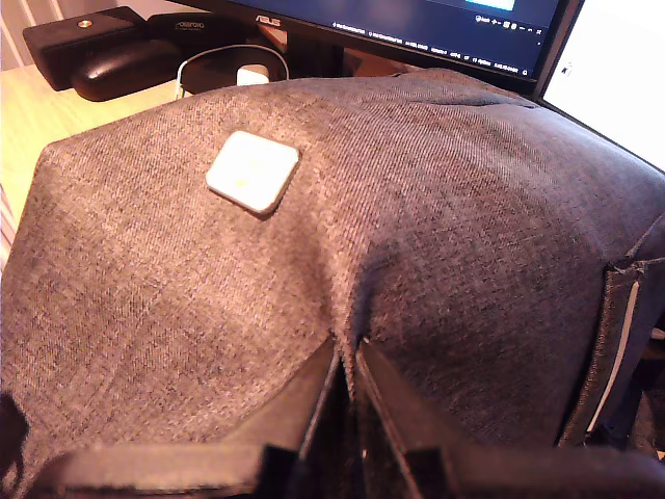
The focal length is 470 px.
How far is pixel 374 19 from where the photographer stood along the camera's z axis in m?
0.506

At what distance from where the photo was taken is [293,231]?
6.70 inches

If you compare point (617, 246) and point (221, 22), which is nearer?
point (617, 246)

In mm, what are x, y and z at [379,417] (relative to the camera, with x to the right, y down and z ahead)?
(8, 31, 90)

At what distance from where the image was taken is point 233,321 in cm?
16.7

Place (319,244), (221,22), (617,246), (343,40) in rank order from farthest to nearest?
(221,22), (343,40), (617,246), (319,244)

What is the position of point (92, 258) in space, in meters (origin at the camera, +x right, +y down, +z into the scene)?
(-0.103, 0.003, 0.198)

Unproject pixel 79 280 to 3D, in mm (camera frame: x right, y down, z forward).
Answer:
(-109, 12, 199)

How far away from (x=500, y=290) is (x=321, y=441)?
113 mm

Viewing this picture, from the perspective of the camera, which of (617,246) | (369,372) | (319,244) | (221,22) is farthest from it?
(221,22)

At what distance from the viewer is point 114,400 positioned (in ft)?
0.606

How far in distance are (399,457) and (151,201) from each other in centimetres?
16.0

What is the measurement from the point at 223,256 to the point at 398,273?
6.7cm

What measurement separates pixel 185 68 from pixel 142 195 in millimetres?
603

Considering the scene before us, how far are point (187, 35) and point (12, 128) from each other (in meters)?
0.293

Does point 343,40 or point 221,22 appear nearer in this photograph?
point 343,40

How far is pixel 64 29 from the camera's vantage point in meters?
0.648

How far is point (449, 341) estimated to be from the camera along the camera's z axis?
6.63 inches

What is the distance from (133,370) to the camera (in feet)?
0.599

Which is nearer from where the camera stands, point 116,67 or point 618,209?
point 618,209

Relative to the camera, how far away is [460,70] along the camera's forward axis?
0.502 meters

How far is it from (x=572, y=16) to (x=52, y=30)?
25.43 inches

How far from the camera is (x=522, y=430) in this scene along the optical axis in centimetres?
19.7
